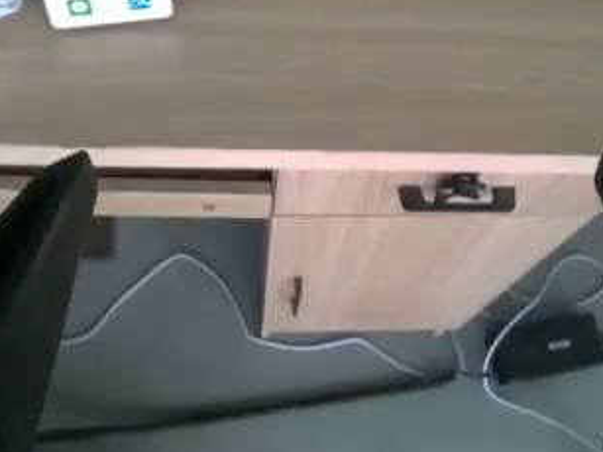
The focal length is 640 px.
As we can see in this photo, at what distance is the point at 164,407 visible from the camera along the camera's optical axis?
1.116m

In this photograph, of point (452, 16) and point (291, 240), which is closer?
point (452, 16)

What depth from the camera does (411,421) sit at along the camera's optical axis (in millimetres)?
1153

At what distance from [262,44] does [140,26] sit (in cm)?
10.0

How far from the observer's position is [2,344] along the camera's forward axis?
8.3 cm

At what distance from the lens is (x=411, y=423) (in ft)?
3.778

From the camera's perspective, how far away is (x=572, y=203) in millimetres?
609

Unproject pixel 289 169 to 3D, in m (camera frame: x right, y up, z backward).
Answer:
(-0.010, 0.047, -0.529)

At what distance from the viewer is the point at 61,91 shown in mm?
482

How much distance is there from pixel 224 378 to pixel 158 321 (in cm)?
16.1

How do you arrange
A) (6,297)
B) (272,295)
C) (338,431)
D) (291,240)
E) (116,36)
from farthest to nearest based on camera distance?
1. (338,431)
2. (272,295)
3. (291,240)
4. (116,36)
5. (6,297)

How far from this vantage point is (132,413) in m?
1.106

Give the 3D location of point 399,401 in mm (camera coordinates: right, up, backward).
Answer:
(176, -315, -1165)

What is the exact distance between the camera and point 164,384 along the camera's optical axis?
1.130 meters

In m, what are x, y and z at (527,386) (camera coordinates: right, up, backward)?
(0.418, -0.296, -1.201)

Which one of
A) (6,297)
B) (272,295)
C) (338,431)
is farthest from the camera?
(338,431)

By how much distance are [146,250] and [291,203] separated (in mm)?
697

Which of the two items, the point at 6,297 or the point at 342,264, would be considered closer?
the point at 6,297

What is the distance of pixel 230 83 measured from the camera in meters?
0.498

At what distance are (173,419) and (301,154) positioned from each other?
77.1 centimetres

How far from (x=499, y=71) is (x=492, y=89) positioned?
2.1 centimetres

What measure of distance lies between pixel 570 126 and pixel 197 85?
298 millimetres

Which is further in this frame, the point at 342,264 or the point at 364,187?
the point at 342,264
